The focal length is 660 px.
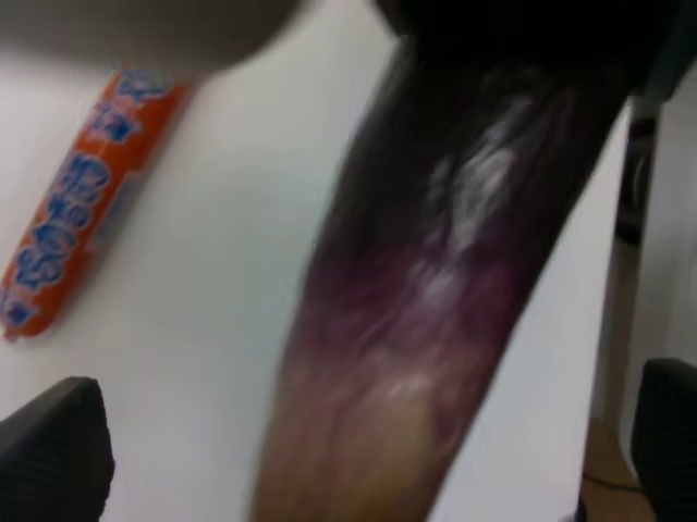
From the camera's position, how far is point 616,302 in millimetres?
629

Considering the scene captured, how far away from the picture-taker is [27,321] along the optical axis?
0.917 feet

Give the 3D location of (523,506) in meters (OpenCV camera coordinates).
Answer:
(0.078, 0.112, 0.306)

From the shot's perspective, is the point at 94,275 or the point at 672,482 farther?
the point at 94,275

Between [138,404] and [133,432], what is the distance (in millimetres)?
14

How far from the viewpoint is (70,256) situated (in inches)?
10.86

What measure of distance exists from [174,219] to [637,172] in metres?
0.41

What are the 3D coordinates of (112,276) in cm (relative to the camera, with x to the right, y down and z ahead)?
(-10.8, 0.6, 30.1)

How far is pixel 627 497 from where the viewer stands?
72.9 cm

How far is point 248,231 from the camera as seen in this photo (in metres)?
0.30

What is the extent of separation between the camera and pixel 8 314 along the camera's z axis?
27.8 centimetres

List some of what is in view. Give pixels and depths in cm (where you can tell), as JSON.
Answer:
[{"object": "red printed sausage stick", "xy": [76, 233], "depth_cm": 27.3}, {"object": "eggplant", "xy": [436, 283]}]

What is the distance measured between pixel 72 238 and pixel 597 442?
58.4 cm

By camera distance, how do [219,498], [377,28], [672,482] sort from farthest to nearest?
[219,498]
[377,28]
[672,482]

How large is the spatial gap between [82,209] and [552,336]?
0.679ft

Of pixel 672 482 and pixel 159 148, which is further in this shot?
pixel 159 148

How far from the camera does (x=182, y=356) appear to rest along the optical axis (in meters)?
0.30

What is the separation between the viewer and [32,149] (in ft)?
0.97
